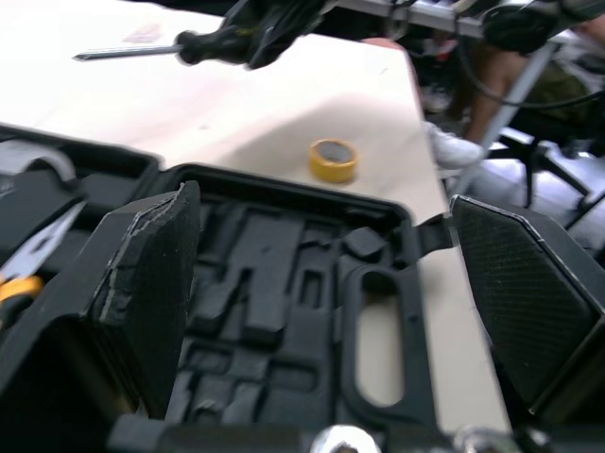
From where the picture was taken, pixel [399, 281] is about 24 cm away.
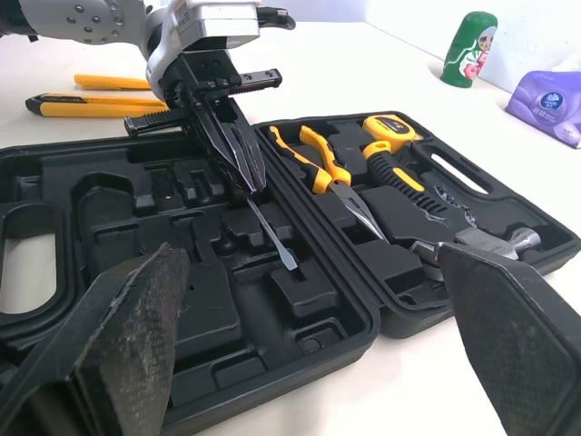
From where the picture was taken, pixel [485, 260] is about 8 cm away.
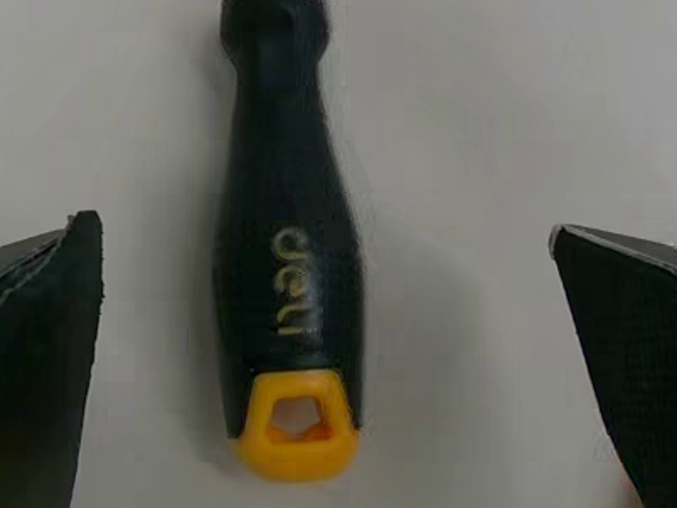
From where the picture was taken, pixel [191, 169] is about 13 cm away.
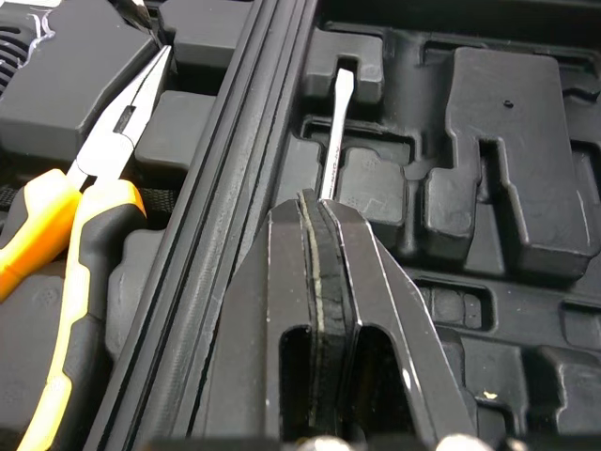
From where the picture was taken, pixel [74, 335] is about 9 cm away.
